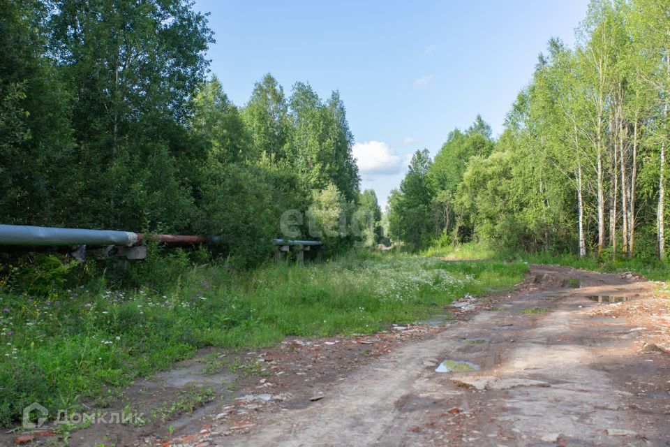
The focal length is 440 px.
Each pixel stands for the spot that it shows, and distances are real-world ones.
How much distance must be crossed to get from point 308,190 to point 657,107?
77.9ft

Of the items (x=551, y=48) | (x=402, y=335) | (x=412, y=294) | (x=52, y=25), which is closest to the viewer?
(x=402, y=335)

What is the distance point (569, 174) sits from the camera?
31484 mm

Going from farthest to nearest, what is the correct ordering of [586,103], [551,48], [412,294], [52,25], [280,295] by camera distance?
1. [551,48]
2. [586,103]
3. [52,25]
4. [412,294]
5. [280,295]

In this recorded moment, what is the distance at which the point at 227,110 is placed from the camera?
38.9 metres

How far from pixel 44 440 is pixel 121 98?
13.2 m

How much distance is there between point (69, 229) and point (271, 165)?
28.8 meters

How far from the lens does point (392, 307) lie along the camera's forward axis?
11281mm

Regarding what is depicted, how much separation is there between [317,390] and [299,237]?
2428 cm

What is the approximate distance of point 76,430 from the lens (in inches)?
158

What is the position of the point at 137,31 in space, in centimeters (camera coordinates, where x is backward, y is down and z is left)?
(-1470, -640, 659)

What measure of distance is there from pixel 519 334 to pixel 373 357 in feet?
10.8

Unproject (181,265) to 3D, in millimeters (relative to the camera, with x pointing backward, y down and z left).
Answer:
(-11688, 1100, 4057)

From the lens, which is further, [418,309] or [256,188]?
[256,188]

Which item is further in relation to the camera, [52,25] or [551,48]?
[551,48]

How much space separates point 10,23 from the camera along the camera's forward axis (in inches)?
368

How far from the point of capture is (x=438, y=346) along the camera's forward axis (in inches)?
300

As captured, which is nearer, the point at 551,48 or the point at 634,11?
the point at 634,11

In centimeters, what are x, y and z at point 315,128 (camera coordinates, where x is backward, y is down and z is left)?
(-4812, -1031, 217)

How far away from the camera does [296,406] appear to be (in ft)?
15.2

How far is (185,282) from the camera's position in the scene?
1093 cm

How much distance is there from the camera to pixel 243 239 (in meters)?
15.9

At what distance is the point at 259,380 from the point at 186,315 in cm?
313
